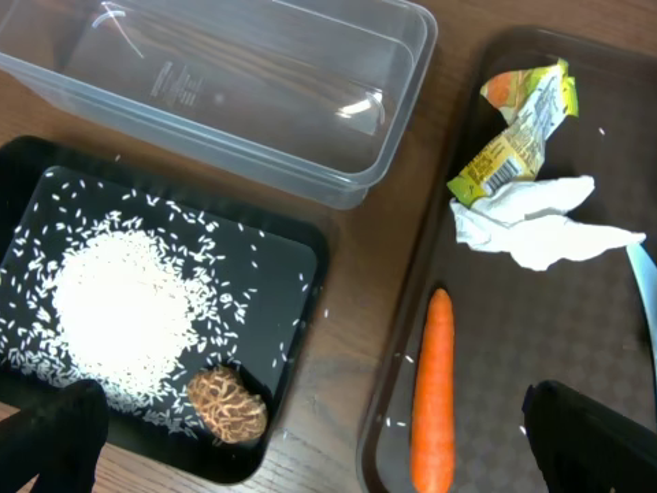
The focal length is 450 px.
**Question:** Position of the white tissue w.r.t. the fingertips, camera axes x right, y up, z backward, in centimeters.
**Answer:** (14.5, 5.3, -23.2)

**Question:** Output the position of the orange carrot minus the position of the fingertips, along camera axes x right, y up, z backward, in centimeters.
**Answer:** (7.8, -10.1, -20.6)

